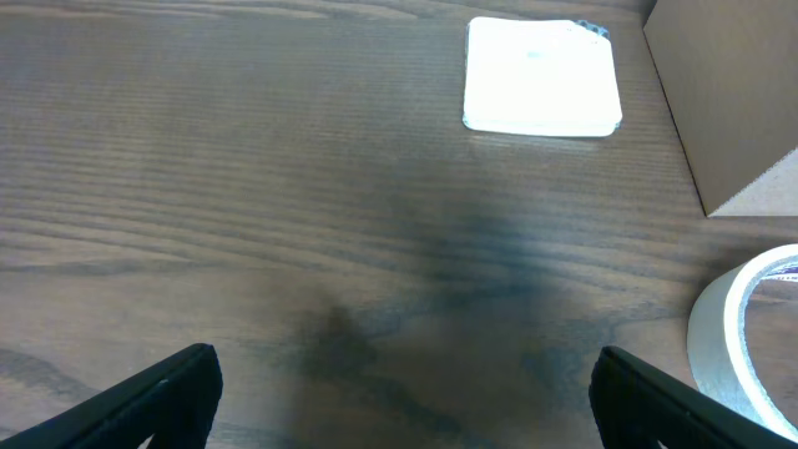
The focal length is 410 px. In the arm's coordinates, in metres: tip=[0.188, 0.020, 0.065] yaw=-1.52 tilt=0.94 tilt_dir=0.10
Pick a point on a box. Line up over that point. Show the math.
Box: pixel (721, 41)
Where the gripper would land: (410, 397)
Offset right in the picture ≈ 0.143 m
Offset up in the picture ≈ 0.146 m
Picture right, in the arm's axes = (cos(yaw), sin(yaw)) = (cos(-1.52), sin(-1.52)) = (0.051, -0.999)
Picture up, in the arm's axes = (-sin(yaw), cos(yaw)) = (0.999, 0.051)
Move = offset right · picture right + offset up · picture up = 0.143 · (0.051, -0.999) + 0.146 · (0.999, 0.051) = (0.153, -0.135) m
Target = tip + move = (0.188, 0.020) + (0.153, -0.135) = (0.341, -0.115) m
Length of the move = √(0.153² + (-0.135)²) = 0.204 m
Lined up before the move (within 0.02 m)? 0.204 ≥ 0.02, so no
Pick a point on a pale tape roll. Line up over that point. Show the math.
Pale tape roll: pixel (721, 367)
Where the gripper would land: (410, 397)
Offset right in the picture ≈ 0.112 m
Offset up in the picture ≈ 0.009 m
Picture right, in the arm's axes = (cos(yaw), sin(yaw)) = (cos(-1.52), sin(-1.52)) = (0.051, -0.999)
Picture up, in the arm's axes = (-sin(yaw), cos(yaw)) = (0.999, 0.051)
Move = offset right · picture right + offset up · picture up = 0.112 · (0.051, -0.999) + 0.009 · (0.999, 0.051) = (0.015, -0.111) m
Target = tip + move = (0.188, 0.020) + (0.015, -0.111) = (0.203, -0.091) m
Length of the move = √(0.015² + (-0.111)²) = 0.112 m
Lined up before the move (within 0.02 m)? 0.112 ≥ 0.02, so no
